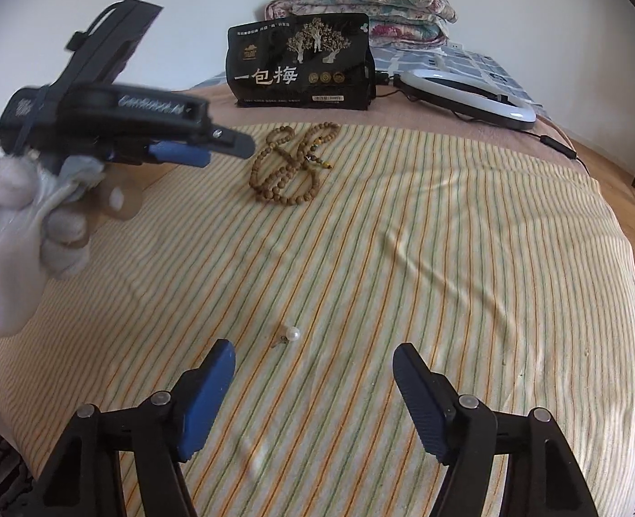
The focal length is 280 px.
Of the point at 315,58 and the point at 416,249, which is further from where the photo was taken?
the point at 315,58

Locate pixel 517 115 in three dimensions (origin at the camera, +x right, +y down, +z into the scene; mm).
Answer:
(294, -213, 290)

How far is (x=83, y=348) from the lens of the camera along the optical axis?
0.512 ft

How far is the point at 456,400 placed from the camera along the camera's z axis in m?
0.07

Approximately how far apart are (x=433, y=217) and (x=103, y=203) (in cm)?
22.8

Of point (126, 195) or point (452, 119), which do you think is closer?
point (126, 195)

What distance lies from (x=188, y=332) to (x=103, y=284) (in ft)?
0.38

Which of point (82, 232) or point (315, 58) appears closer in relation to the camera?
point (82, 232)

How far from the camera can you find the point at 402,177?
9.22 inches

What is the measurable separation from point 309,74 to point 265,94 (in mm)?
82

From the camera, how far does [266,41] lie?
328 millimetres

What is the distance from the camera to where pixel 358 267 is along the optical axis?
181mm

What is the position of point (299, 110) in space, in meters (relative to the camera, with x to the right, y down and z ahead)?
(-0.026, -0.219, 0.371)

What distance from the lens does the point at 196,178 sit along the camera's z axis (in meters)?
0.28

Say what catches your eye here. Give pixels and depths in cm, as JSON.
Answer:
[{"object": "small pearl earring", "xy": [292, 333], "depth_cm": 15.7}]

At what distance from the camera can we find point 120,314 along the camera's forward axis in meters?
0.17

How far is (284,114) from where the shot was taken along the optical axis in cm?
36.7

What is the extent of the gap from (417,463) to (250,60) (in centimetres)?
50.8
